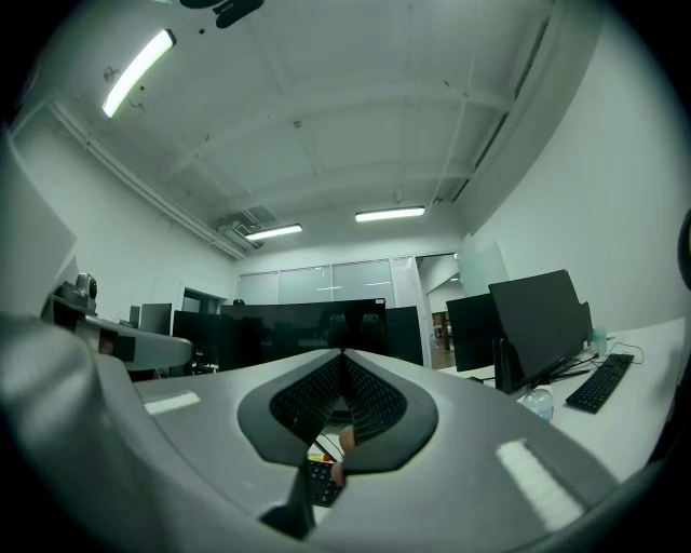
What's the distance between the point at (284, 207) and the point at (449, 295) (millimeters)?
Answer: 3998
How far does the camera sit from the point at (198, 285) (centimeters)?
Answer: 259.2
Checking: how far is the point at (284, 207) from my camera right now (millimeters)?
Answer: 3283
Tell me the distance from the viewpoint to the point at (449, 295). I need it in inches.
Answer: 121.5
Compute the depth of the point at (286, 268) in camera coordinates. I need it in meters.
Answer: 3.370
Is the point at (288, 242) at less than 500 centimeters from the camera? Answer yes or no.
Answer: yes
